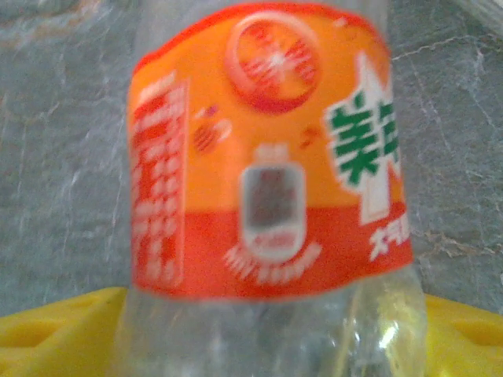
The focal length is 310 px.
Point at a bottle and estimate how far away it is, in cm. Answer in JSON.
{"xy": [273, 270], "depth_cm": 6.0}
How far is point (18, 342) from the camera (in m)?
0.068
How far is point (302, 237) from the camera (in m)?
0.061
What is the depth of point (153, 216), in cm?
6.7
